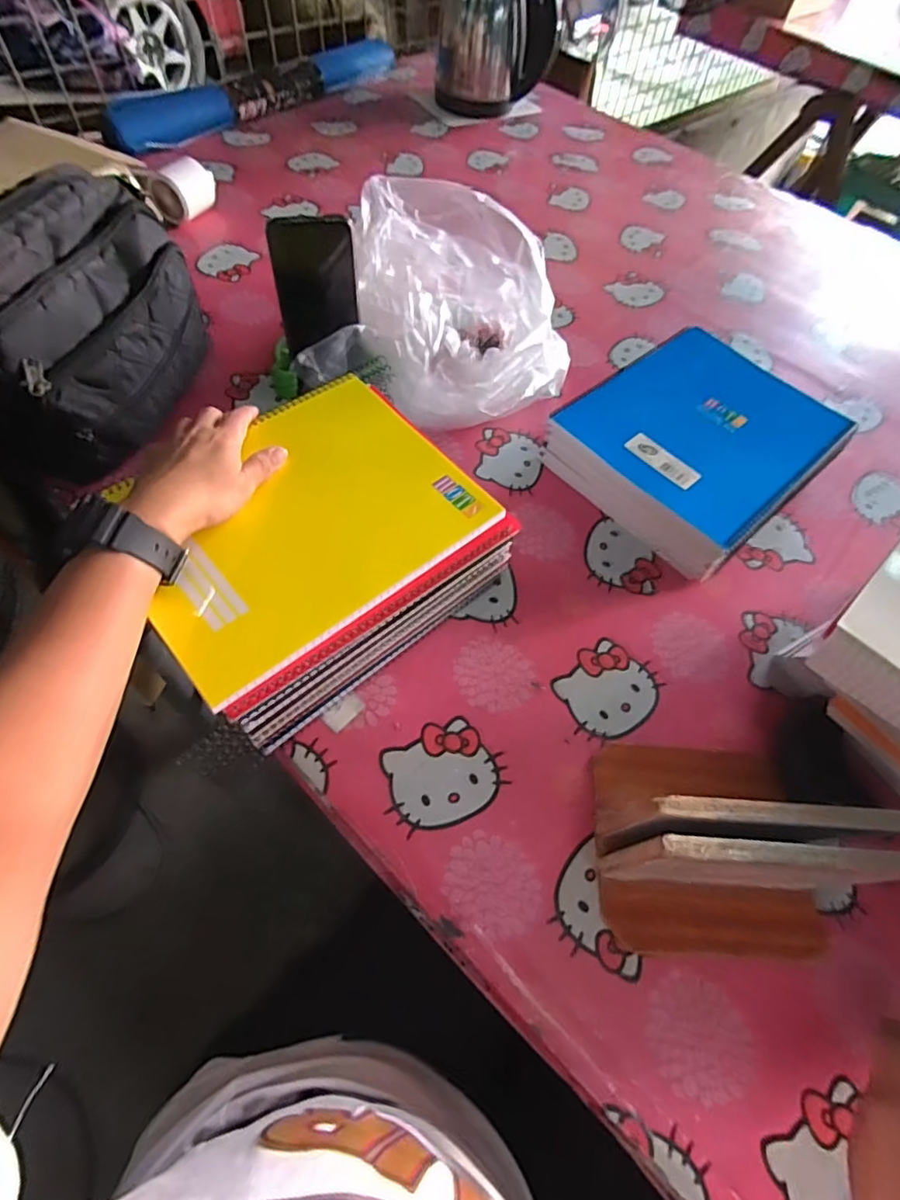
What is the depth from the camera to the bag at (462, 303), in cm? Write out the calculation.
Edges: (450, 181), (450, 430)
Physical span parallel to the image plane: about 27.9 cm
Apparent span = 430 - 181 = 249 px
Focal length: about 550 px
Depth = focal length * physical span / apparent span = 550 * 27.9 / 249 = 61.6 cm
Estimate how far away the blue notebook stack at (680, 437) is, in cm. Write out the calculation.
Edges: (607, 378), (775, 514)
Physical span parallel to the image plane: about 22.2 cm
Apparent span = sqrt((775 - 607)^2 + (514 - 378)^2) = 216 px
Depth = focal length * physical span / apparent span = 550 * 22.2 / 216 = 56.5 cm
